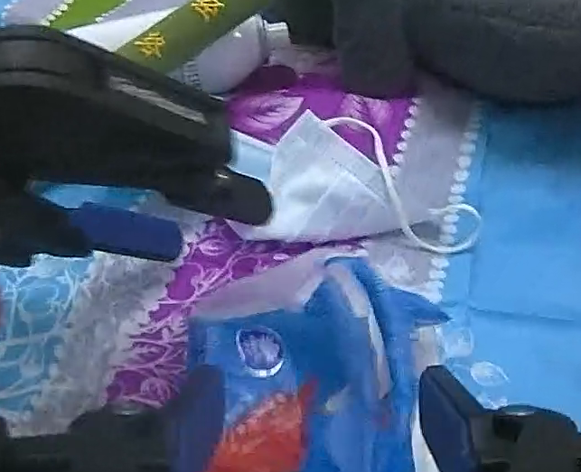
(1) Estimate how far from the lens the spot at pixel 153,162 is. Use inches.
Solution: 8 inches
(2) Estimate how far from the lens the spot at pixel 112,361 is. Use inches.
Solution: 11 inches
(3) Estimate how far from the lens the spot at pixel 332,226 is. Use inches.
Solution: 12 inches
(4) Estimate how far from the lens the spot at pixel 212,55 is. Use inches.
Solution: 15 inches
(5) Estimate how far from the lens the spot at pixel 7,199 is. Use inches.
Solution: 7 inches
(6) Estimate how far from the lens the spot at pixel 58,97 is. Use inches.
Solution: 6 inches
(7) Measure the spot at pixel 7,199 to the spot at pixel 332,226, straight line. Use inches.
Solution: 6 inches
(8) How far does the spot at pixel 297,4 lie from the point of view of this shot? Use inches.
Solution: 16 inches
